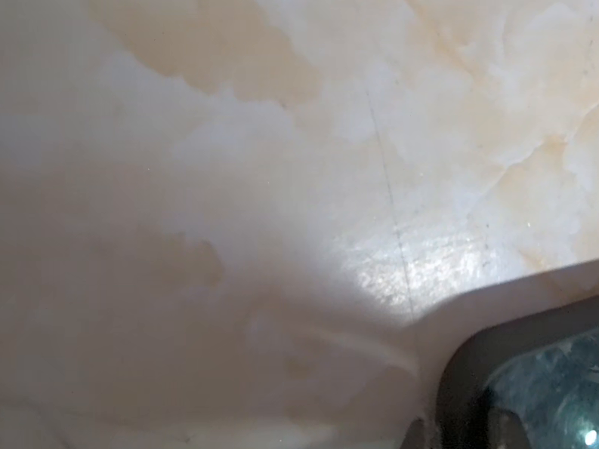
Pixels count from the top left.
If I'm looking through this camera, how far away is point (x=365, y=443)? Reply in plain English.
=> Its depth is about 10.1 centimetres.
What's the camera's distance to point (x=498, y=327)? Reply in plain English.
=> Roughly 10.0 centimetres.
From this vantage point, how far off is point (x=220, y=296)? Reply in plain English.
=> Around 8.6 centimetres.
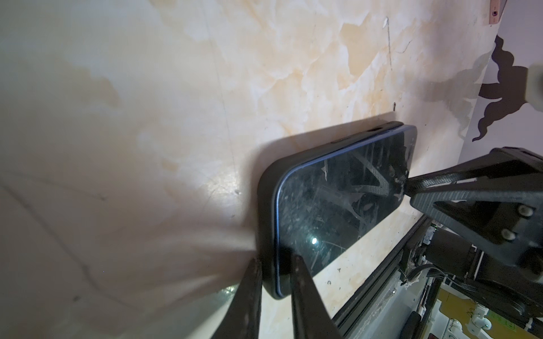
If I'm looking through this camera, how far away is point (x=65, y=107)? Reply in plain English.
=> Its depth is about 4.4 centimetres.
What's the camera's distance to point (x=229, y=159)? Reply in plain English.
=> Roughly 7.4 centimetres.
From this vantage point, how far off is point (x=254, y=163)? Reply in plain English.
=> Around 8.2 centimetres.
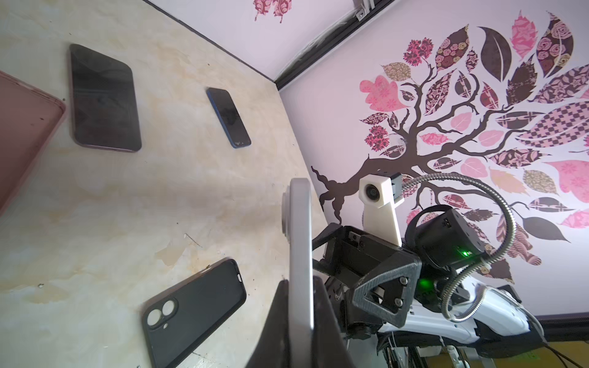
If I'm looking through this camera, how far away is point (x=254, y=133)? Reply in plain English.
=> Its depth is about 58.8 centimetres.
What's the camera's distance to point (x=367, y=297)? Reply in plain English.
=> Roughly 19.7 centimetres.
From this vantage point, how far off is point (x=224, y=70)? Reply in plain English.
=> Around 58.3 centimetres.
